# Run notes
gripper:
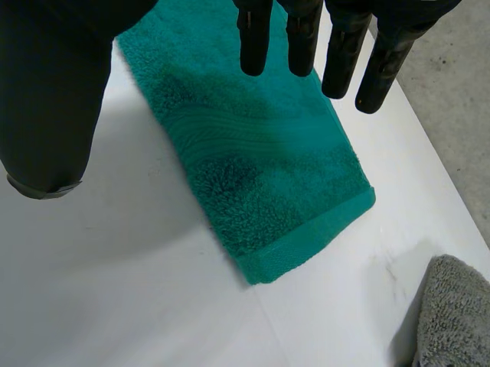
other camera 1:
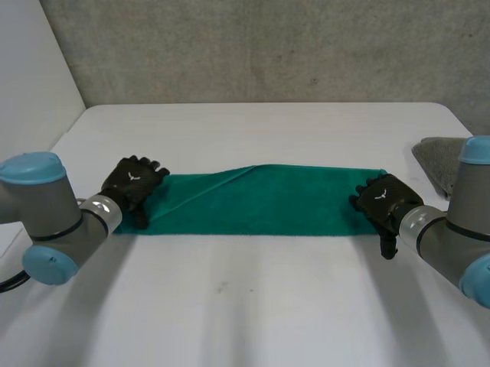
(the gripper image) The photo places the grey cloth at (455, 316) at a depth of 249 mm.
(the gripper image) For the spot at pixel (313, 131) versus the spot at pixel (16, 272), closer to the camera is the spot at pixel (16, 272).
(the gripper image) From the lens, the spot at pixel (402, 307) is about 272 mm away.
